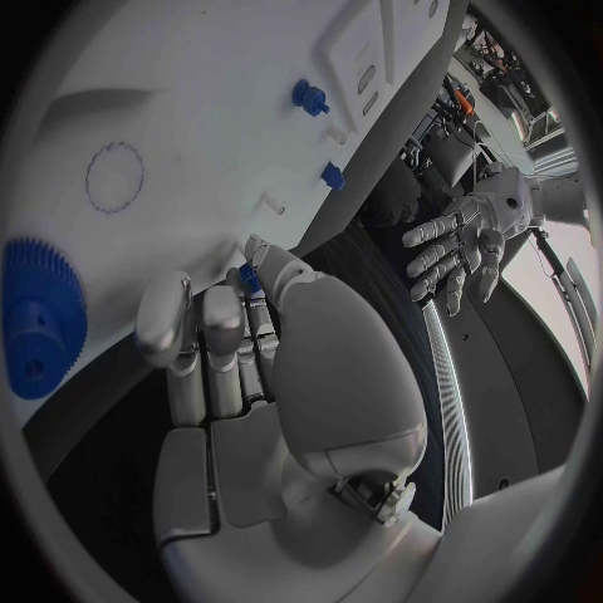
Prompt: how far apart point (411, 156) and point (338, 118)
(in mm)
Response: 1576 mm

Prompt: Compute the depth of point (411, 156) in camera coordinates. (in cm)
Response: 104.3 cm, roughly.

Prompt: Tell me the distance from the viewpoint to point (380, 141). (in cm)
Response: About 24.5 cm.

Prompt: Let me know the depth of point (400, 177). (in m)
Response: Depth: 1.026 m.

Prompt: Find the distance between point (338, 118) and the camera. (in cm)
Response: It's roughly 11.4 cm from the lens.

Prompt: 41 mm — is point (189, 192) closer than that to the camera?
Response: nope

